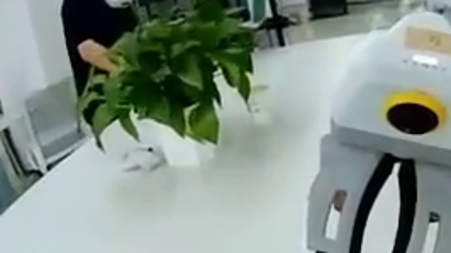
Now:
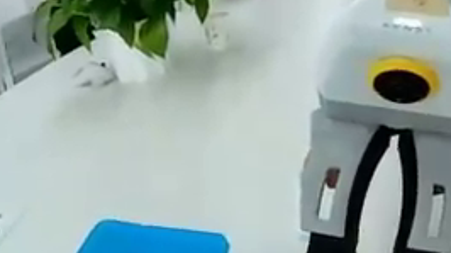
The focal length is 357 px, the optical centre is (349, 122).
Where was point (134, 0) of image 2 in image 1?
[179, 89]
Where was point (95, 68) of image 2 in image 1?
[143, 154]
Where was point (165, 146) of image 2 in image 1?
[241, 236]
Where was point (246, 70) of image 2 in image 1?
[296, 144]
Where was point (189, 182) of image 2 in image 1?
out of view
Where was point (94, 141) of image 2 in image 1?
[163, 234]
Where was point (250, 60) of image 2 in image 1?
[296, 132]
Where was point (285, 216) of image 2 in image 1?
out of view
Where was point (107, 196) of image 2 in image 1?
out of view
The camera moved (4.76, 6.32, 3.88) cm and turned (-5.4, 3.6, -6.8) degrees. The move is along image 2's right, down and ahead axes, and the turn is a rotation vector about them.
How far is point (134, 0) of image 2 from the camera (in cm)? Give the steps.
In image 1: (179, 89)
Lens distortion: too large to triangulate
Depth ≈ 51.4 cm
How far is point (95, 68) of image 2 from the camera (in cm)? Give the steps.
In image 1: (143, 154)
Lens distortion: too large to triangulate
Depth ≈ 63.1 cm
